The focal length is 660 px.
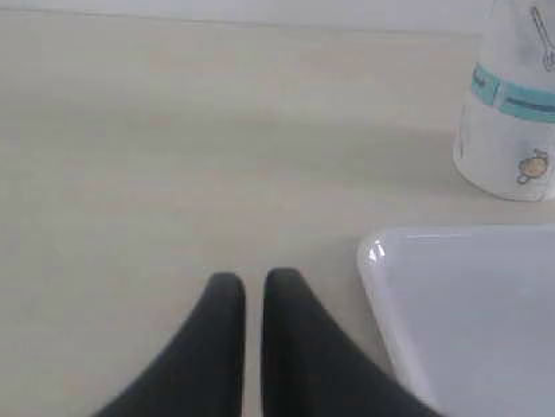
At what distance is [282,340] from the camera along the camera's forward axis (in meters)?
0.093

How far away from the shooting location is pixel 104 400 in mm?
296

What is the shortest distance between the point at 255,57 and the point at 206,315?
518 millimetres

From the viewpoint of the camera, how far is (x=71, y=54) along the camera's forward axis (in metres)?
0.566

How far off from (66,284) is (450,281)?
207 millimetres

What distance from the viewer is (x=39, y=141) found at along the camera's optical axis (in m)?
0.453

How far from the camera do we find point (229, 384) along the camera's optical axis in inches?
3.15

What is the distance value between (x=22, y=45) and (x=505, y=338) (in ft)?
1.509

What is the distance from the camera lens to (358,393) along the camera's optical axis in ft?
0.255

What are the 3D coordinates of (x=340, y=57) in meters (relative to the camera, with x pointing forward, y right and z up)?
(0.609, 0.059, 0.140)

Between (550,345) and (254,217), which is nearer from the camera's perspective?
(550,345)

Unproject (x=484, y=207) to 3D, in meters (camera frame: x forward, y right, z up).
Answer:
(0.434, 0.133, 0.001)

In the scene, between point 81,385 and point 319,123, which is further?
point 319,123

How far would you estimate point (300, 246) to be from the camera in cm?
38.7

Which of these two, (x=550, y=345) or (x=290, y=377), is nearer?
(x=290, y=377)

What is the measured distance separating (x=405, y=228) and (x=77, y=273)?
189mm

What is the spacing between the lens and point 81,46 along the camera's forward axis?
579mm

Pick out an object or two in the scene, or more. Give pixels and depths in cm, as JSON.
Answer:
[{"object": "roll", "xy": [552, 42], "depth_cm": 39.1}]
